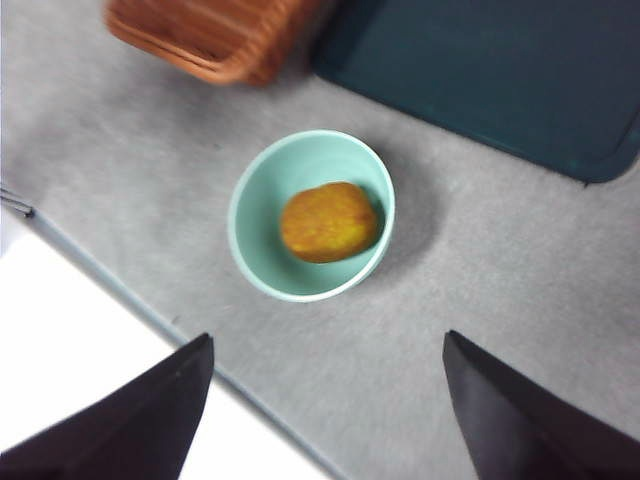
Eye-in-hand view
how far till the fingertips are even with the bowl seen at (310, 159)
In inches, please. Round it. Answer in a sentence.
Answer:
The bowl seen at (310, 159) lies ahead of the gripper tips, along the gripper axis, by 9 in.
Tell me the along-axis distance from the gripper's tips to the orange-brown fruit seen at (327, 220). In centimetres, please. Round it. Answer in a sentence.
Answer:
In the gripper's forward direction, the gap from the tips to the orange-brown fruit seen at (327, 220) measures 19 cm.
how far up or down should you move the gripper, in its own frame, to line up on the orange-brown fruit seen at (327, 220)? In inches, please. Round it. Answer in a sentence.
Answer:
The up/down offset of the orange-brown fruit seen at (327, 220) from the tool axis, in the end effector's frame, is 1 in down.
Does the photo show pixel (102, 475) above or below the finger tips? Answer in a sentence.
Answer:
In the photo, pixel (102, 475) is below the finger tips.
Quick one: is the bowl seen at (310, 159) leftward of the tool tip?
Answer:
Yes
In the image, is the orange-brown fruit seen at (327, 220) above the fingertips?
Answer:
Yes.
